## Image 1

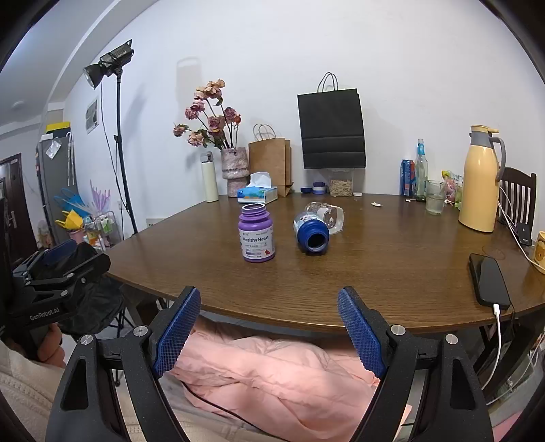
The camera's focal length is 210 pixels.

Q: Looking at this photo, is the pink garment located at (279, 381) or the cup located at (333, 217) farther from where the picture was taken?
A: The cup.
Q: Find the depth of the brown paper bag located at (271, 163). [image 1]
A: Approx. 89.5 centimeters.
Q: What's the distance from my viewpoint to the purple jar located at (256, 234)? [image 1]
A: Approx. 35.9 centimeters.
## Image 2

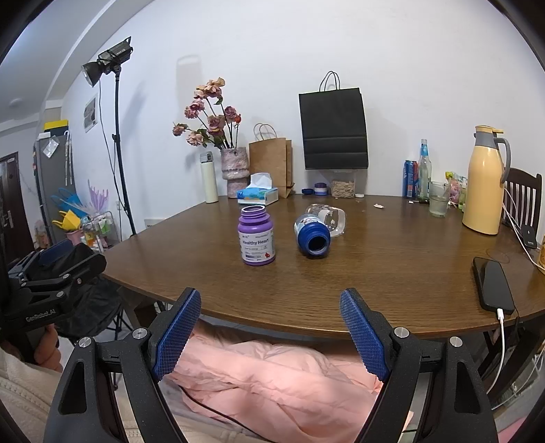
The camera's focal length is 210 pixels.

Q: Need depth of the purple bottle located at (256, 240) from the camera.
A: Approx. 35.9 centimeters.
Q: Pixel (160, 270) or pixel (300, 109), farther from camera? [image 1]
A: Pixel (300, 109).
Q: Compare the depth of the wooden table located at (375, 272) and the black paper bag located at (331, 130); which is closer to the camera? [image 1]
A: The wooden table.
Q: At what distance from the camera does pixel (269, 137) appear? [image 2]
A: Approx. 95.0 centimeters.
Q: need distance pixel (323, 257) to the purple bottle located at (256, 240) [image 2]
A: Approx. 12.8 centimeters.
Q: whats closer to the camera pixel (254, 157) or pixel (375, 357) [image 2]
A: Pixel (375, 357).
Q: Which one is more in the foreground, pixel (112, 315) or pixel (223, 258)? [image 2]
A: Pixel (223, 258).
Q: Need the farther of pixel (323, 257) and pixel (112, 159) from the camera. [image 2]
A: Pixel (112, 159).
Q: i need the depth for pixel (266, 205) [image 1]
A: Approx. 77.8 centimeters.
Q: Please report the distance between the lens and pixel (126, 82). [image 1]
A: Approx. 105.2 centimeters.
